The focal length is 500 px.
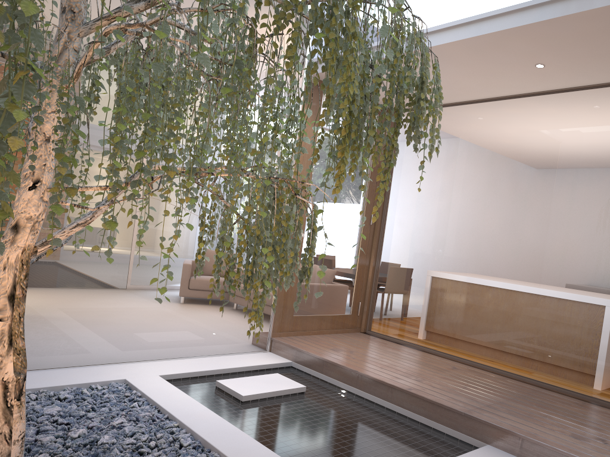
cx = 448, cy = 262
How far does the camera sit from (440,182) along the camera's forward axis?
4992mm

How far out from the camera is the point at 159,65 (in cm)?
99

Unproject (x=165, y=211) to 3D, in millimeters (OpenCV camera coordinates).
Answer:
(-731, -132, 1301)

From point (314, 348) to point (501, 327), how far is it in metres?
1.66

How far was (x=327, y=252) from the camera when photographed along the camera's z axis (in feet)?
16.6

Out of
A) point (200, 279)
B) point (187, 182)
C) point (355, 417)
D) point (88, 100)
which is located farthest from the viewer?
point (200, 279)

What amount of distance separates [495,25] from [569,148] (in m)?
1.25

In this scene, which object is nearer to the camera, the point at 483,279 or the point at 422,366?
the point at 422,366

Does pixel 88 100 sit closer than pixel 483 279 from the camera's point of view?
Yes

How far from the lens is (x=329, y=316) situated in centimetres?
517

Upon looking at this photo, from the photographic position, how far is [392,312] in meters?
5.30

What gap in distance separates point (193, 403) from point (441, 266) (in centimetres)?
247

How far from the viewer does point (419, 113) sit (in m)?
1.75

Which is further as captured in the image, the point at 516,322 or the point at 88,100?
the point at 516,322

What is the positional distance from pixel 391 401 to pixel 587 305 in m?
1.65

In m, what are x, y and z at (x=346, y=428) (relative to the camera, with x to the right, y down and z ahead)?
(-0.61, 1.05, 3.18)

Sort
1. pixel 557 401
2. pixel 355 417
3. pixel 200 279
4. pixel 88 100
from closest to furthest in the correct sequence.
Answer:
pixel 88 100
pixel 355 417
pixel 557 401
pixel 200 279

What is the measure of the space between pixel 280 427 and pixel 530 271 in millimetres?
2287

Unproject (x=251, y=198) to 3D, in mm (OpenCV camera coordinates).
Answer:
(-856, -279, 2185)

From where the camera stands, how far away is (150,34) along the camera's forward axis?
4.61 feet

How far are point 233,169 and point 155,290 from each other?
276cm

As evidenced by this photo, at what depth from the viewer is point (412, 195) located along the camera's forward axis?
5.23 m

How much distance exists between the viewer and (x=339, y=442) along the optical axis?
2.94 metres
